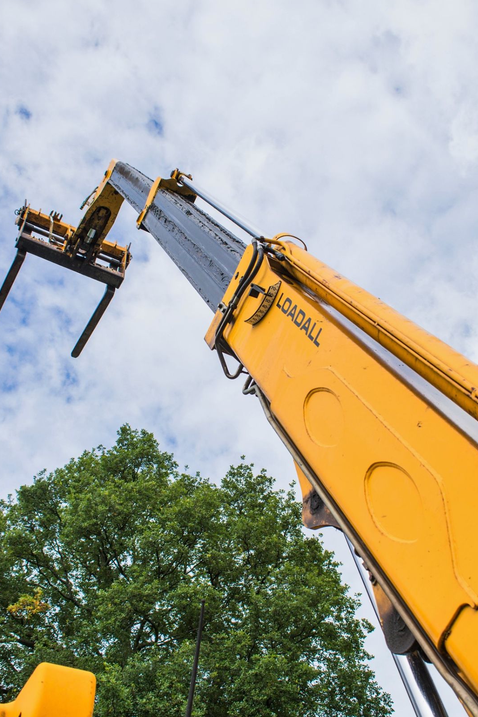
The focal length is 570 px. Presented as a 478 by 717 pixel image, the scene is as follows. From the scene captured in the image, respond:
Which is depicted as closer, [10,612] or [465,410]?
[465,410]

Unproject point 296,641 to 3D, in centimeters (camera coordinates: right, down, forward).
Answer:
(129, 629, 1245)

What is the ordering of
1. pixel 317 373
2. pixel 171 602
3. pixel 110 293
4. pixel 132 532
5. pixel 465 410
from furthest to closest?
1. pixel 132 532
2. pixel 171 602
3. pixel 110 293
4. pixel 317 373
5. pixel 465 410

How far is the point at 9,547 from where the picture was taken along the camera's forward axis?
14489mm

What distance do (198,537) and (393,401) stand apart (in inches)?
486

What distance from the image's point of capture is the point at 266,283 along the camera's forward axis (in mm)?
3800

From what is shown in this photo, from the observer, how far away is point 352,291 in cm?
313

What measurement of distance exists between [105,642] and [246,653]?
3.16m

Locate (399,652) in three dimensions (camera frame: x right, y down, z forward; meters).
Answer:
(0.71, 1.30, 2.47)

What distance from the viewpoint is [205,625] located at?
40.6 ft

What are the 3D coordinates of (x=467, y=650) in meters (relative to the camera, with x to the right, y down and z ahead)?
(0.76, 0.97, 1.85)

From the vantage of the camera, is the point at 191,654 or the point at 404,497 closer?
the point at 404,497

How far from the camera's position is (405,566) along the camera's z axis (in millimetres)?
2184

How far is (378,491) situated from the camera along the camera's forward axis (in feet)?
8.02

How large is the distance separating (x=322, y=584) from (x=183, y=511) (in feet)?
12.2

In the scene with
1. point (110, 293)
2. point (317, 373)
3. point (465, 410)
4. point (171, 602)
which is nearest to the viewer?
point (465, 410)

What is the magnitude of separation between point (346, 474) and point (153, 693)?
31.3 ft

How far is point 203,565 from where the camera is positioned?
13.5m

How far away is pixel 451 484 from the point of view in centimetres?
214

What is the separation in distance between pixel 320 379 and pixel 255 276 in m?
1.17

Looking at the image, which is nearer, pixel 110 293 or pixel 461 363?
pixel 461 363

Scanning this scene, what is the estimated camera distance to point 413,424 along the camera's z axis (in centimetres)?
242

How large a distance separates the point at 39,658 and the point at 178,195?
9.62 meters
